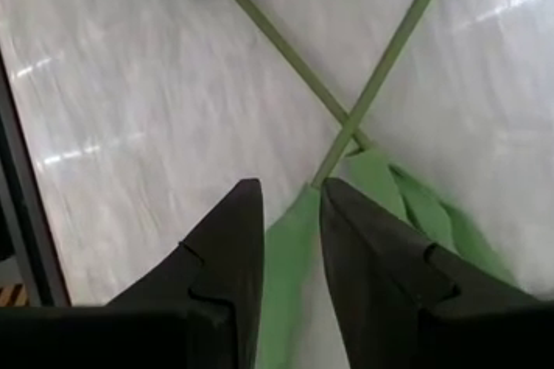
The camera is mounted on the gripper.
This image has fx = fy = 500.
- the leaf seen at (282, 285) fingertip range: 9 cm
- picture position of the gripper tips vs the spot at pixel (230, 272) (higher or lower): higher
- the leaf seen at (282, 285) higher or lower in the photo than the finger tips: lower
